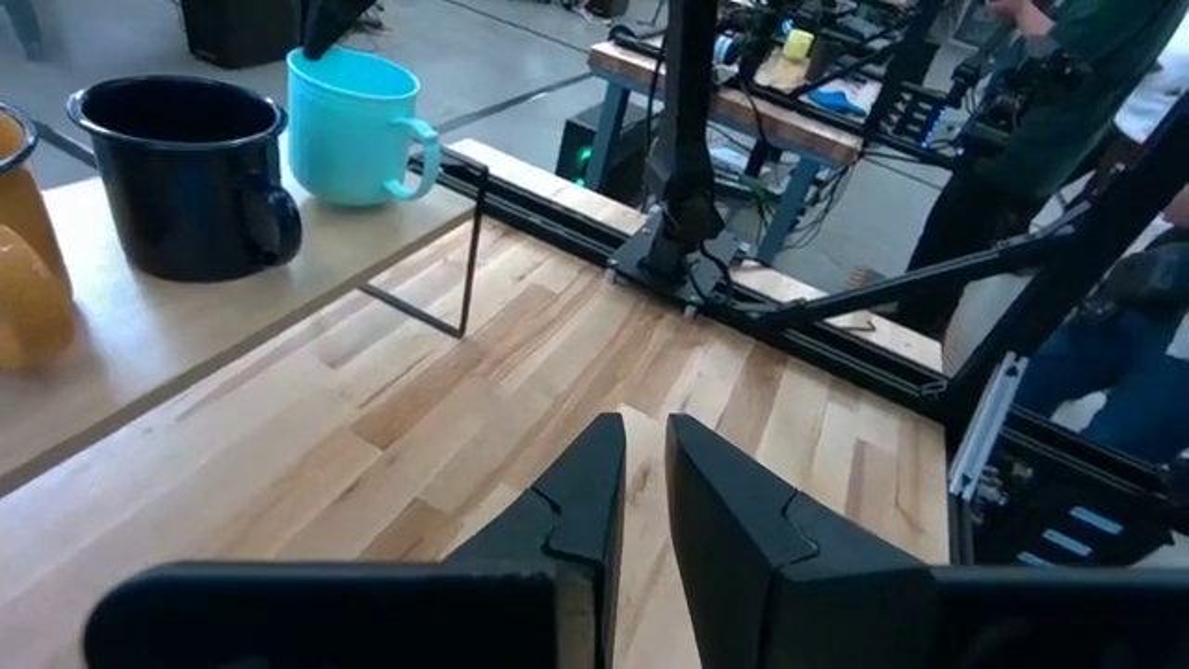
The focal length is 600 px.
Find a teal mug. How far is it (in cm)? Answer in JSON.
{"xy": [357, 123], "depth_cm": 40.8}
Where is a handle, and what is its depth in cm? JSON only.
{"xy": [287, 216], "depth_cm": 34.0}
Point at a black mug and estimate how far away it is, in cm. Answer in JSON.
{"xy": [236, 214], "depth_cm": 34.5}
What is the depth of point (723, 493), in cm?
7.4
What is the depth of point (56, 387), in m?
0.283
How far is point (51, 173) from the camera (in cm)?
214.3
